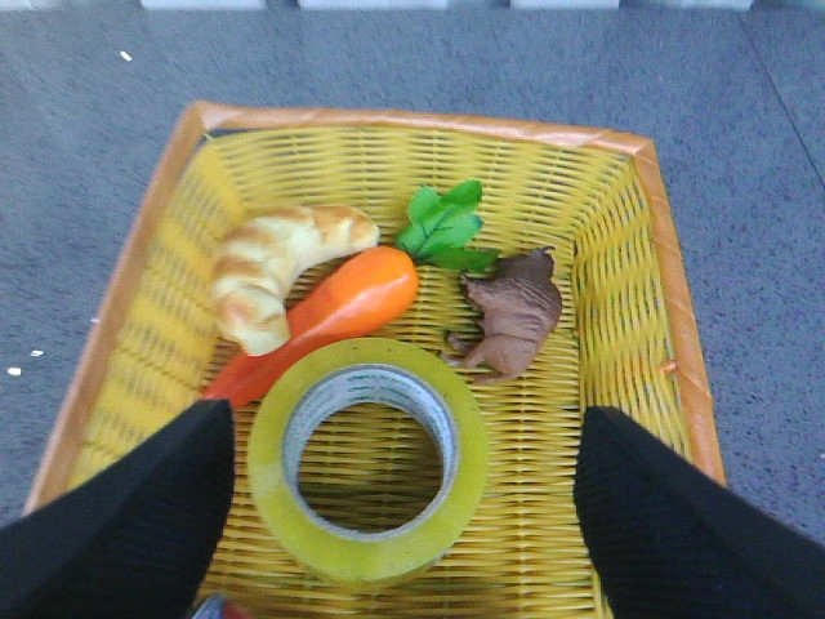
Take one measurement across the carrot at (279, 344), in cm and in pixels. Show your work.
Physical size ≈ 13.1 cm
Edges: (207, 388), (412, 264)
Size in the image = √((412 - 207)² + (388 - 264)²) = 240 px
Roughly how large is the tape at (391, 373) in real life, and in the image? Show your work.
Physical size ≈ 11.1 cm
Edges: (288, 551), (448, 367)
Size in the image = √((448 - 288)² + (551 - 367)²) = 244 px
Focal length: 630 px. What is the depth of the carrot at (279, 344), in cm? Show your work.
Depth = focal length × physical size / size in the image = 630 × 13.1 / 240 = 34.4 cm
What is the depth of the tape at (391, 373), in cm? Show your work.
Depth = focal length × physical size / size in the image = 630 × 11.1 / 244 = 28.7 cm
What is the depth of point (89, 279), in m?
0.395
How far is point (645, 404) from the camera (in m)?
0.325
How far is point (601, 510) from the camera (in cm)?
9.8
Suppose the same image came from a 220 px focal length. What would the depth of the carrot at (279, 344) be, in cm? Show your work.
Depth = focal length × physical size / size in the image = 220 × 13.1 / 240 = 12.0 cm
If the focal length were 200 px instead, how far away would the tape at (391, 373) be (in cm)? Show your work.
Depth = focal length × physical size / size in the image = 200 × 11.1 / 244 = 9.1 cm
